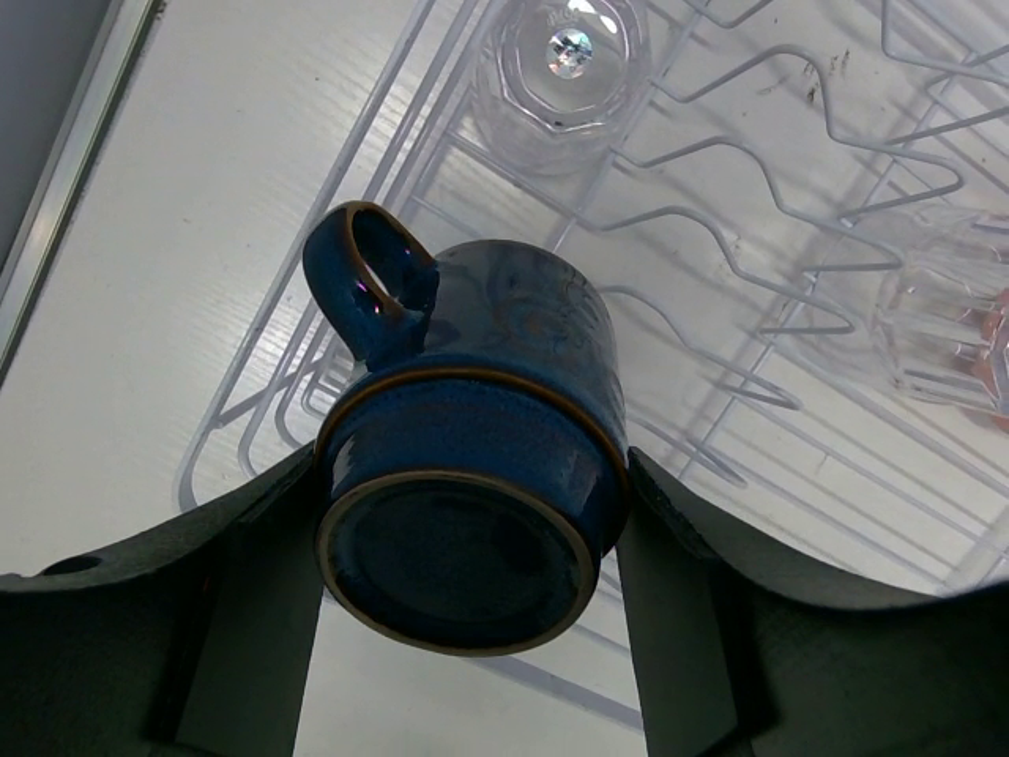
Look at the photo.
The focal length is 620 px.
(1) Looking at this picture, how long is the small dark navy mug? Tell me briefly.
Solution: Maybe 3.5 inches.
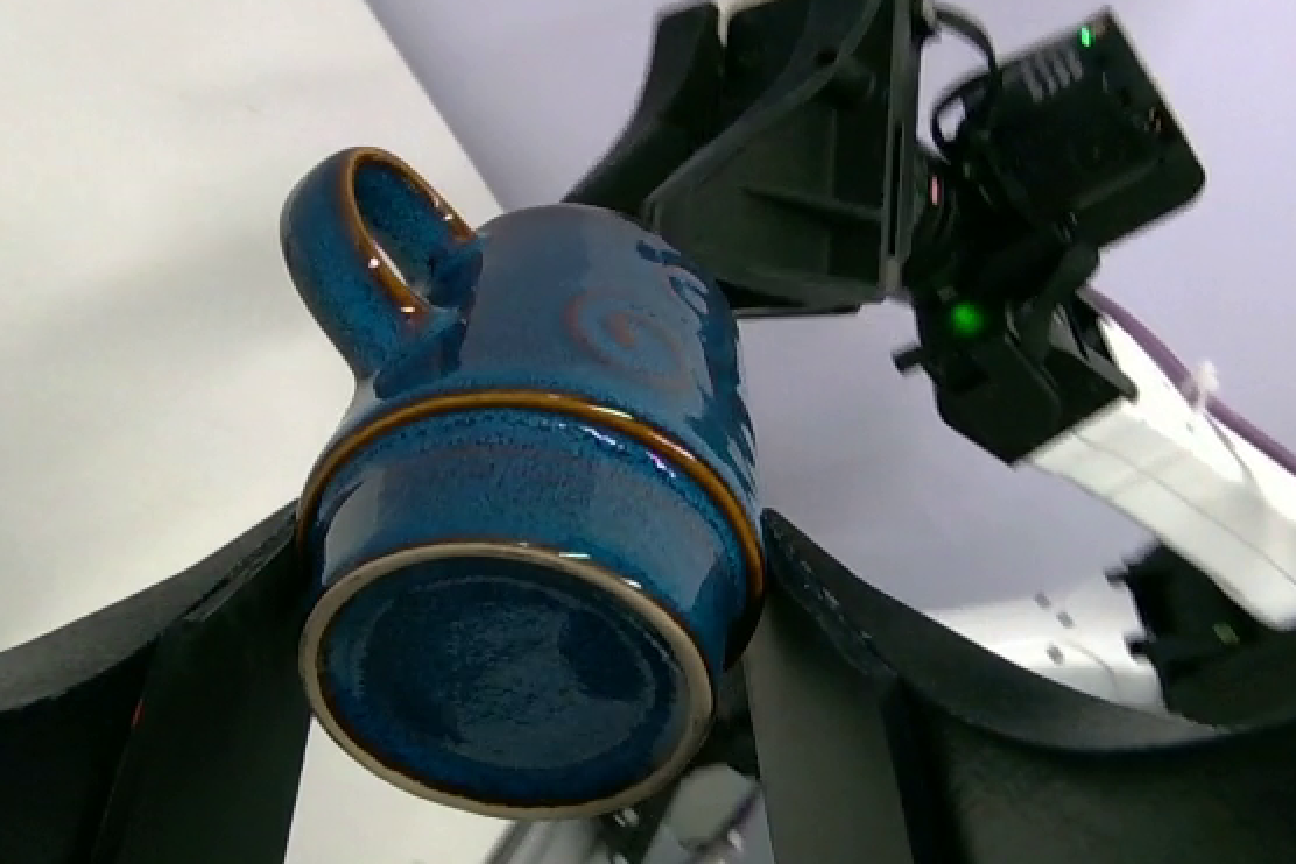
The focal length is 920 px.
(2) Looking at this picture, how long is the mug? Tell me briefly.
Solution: Maybe 3.7 inches.
